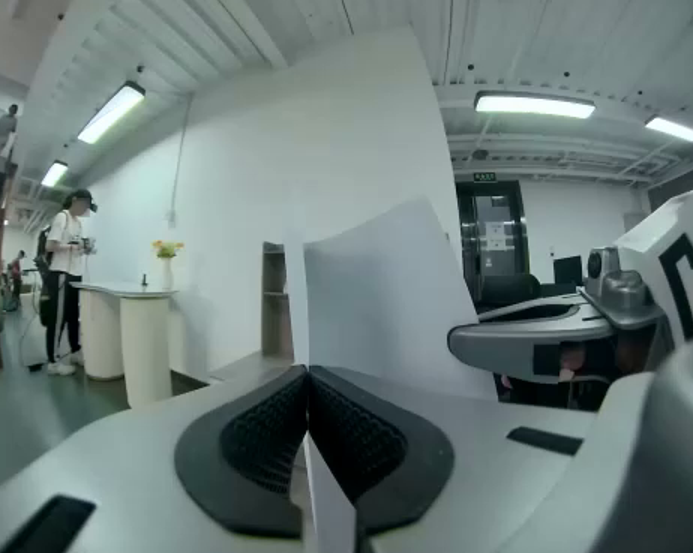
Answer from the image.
Give the depth of the spot at pixel (287, 140) relative to the camera.
=> That's 1.23 m.
If you stretched a string from the spot at pixel (426, 355) straight to the spot at pixel (194, 327), how long would it be?
=> 1.71 m
What is the true 3D distance from the spot at pixel (186, 63) to the spot at pixel (470, 258)?
=> Close to 3.91 m.
Find the real distance, not the image one, between the spot at pixel (443, 75) and the spot at pixel (287, 140).
=> Best guess: 1.55 m.
camera to the spot at pixel (470, 258) distance pls
=> Its depth is about 3.02 m.
Check: the spot at pixel (194, 327) nearer than 0.9 m to camera? Answer yes or no.
=> No.
depth from camera for the spot at pixel (443, 75)
=> Depth: 1.51 m.
How far back from the lens is the spot at pixel (426, 355)?
=> Close to 0.16 m.
